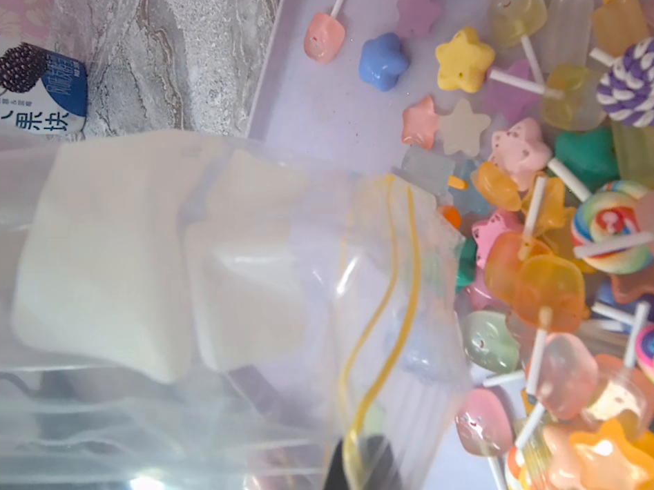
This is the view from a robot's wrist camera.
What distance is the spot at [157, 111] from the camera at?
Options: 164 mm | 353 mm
353 mm
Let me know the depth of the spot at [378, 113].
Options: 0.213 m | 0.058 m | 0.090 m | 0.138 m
0.213 m
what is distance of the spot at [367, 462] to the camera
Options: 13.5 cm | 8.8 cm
8.8 cm
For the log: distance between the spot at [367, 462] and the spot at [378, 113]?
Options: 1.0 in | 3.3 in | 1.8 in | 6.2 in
6.2 in
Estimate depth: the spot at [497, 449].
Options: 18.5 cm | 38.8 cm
18.5 cm
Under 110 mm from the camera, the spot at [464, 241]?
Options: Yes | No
No
